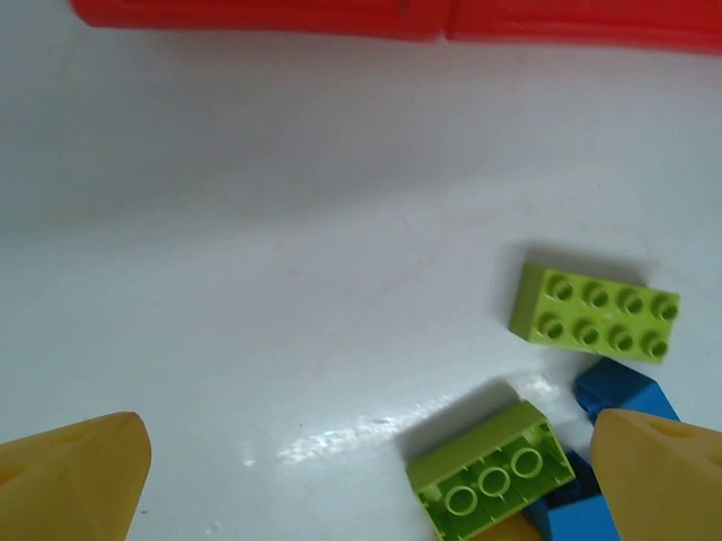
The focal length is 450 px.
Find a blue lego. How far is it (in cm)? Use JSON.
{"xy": [610, 383], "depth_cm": 19.0}
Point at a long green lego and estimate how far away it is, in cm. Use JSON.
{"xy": [494, 470], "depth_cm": 18.8}
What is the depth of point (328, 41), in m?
0.175
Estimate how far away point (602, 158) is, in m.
0.195
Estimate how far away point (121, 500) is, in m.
0.085
